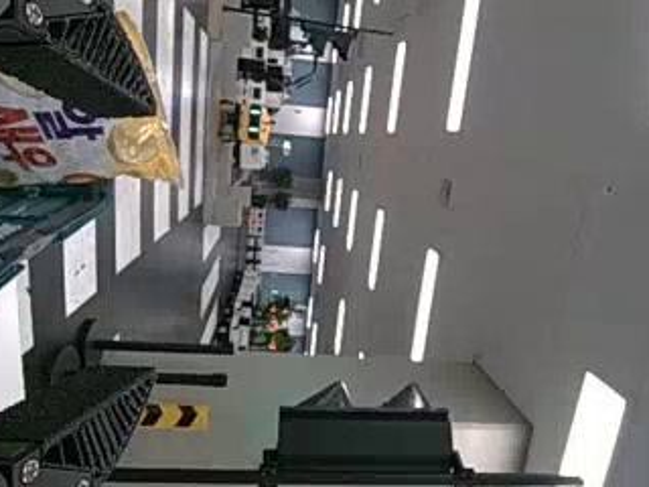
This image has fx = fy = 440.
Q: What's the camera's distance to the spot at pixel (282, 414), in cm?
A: 176.6 cm
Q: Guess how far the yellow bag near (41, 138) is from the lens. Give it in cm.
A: 38.8 cm
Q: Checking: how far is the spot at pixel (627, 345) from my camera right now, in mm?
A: 1969 mm
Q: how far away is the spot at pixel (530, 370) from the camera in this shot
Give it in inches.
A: 105.7 in
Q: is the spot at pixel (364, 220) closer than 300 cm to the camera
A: nope
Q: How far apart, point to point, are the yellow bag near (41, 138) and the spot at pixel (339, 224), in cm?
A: 979.7 cm
